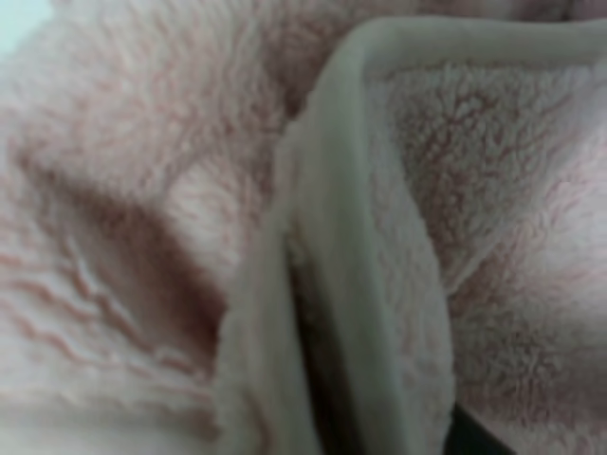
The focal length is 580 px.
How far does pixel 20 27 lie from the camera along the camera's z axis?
116 millimetres
